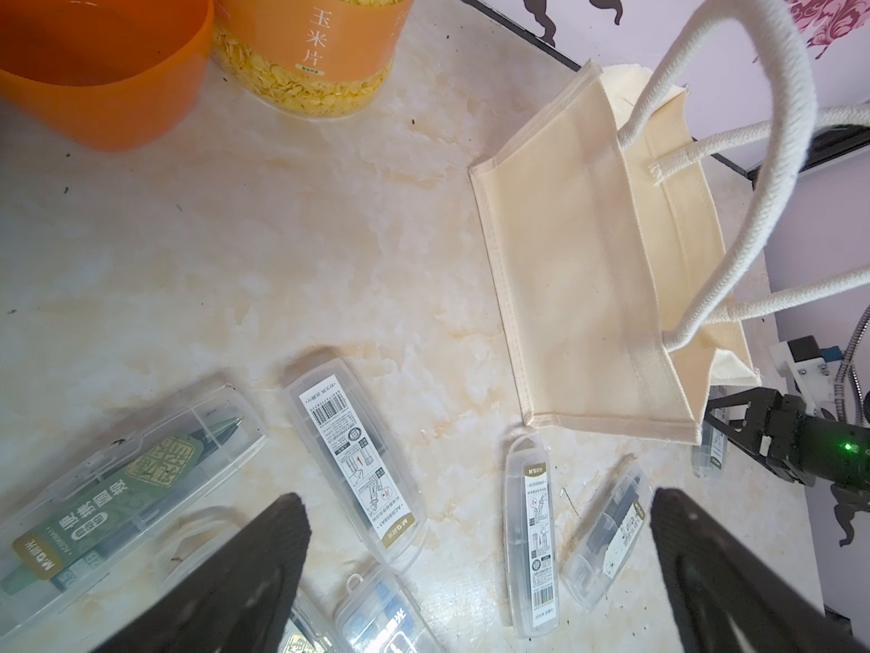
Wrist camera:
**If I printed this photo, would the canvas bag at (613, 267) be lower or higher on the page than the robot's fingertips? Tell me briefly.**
In the photo, the canvas bag at (613, 267) appears higher than the robot's fingertips.

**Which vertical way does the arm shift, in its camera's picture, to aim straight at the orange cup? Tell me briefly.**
Up.

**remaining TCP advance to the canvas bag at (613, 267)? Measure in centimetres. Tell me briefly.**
Roughly 16.6 cm.

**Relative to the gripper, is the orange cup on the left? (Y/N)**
Y

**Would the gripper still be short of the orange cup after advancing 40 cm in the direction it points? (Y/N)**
N

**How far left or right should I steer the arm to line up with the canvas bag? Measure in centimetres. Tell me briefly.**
I'd say 9.1 cm right.

